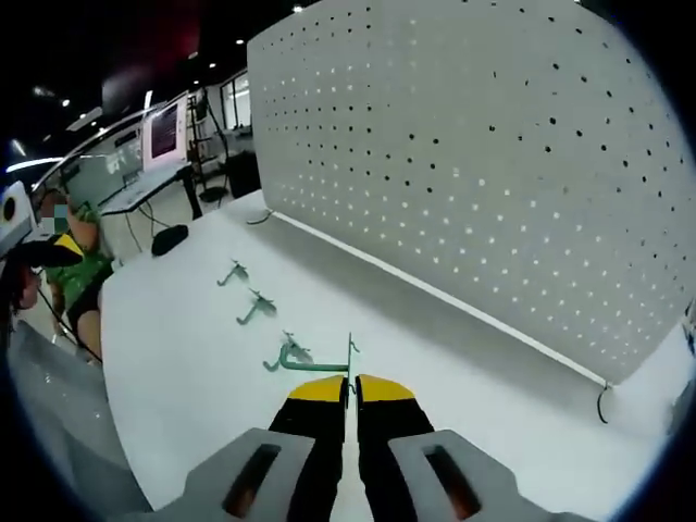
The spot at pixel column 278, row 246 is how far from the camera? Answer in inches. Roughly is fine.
14
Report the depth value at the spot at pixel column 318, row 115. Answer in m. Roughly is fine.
0.25
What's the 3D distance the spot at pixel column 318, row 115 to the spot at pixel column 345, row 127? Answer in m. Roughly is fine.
0.05
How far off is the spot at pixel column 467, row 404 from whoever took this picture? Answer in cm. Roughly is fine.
17
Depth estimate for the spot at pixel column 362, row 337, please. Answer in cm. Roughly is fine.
23
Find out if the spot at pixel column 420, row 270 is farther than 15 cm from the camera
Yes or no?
yes
